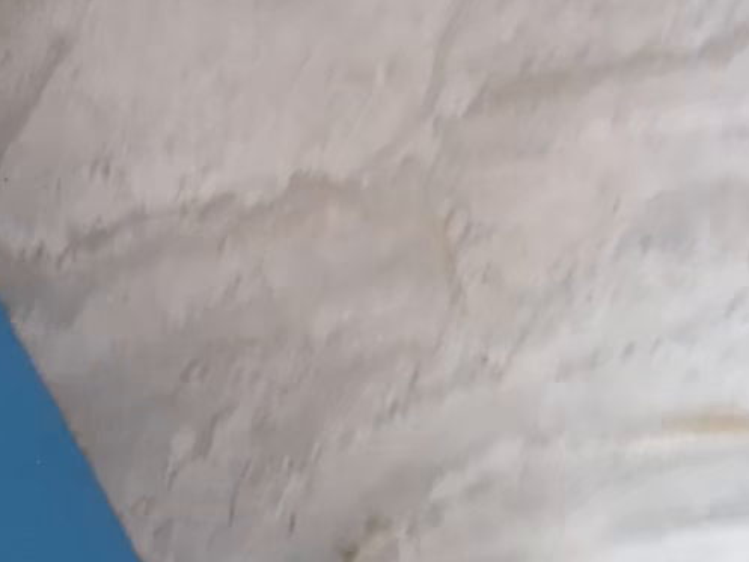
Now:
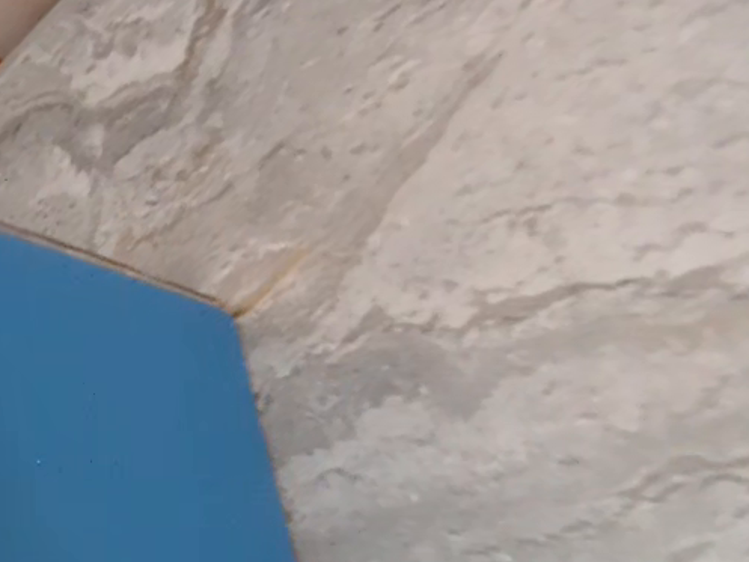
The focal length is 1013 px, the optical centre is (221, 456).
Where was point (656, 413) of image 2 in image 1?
[197, 308]
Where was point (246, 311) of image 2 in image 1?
out of view
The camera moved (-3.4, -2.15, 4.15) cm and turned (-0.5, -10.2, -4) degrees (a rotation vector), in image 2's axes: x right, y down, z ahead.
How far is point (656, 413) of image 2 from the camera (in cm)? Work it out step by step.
In image 1: (197, 308)
Lens distortion: small, but non-square pixels can throw off triangulation
Depth by eye ≈ 15.4 cm
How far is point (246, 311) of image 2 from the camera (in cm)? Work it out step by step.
In image 1: out of view, so can't triangulate
Depth by eye ≈ 20.0 cm
